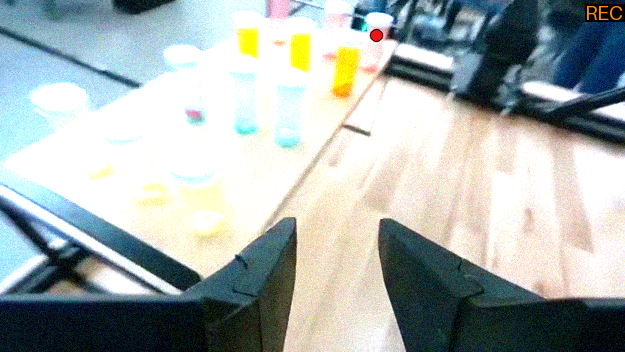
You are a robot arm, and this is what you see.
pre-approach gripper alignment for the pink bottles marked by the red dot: right: 59 mm and up: 86 mm
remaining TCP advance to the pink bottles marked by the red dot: 295 mm
